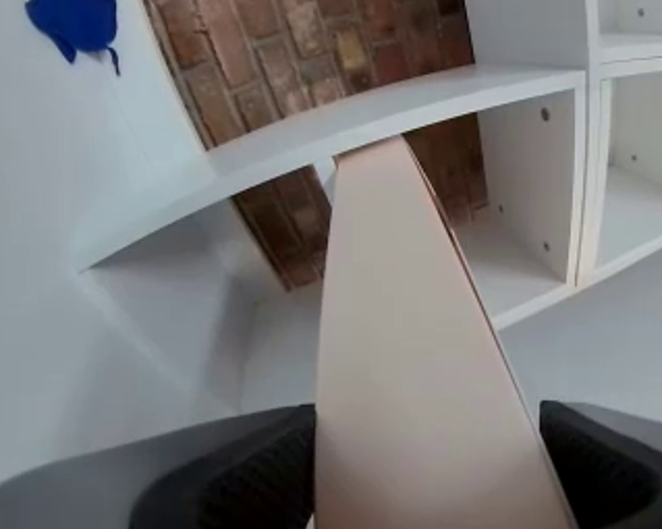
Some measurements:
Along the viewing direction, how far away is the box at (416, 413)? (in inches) around 3.5in
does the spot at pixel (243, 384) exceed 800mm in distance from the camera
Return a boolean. false
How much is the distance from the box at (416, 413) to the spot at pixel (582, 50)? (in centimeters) around 32.2cm
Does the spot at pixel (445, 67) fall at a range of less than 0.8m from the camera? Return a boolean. true
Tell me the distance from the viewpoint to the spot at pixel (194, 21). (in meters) around 0.411m
